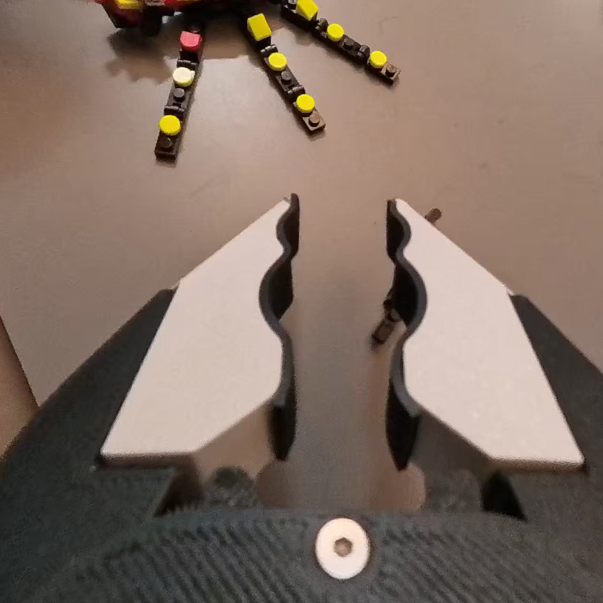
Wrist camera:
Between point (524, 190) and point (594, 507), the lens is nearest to point (594, 507).
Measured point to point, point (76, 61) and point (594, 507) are 22.3 centimetres apart.
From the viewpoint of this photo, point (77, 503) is 6.5 centimetres away.
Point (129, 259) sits 17.3 centimetres from the camera.
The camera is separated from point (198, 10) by 19.1 centimetres.
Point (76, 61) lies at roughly 18.5 centimetres from the camera.
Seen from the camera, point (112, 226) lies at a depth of 17.5 centimetres.
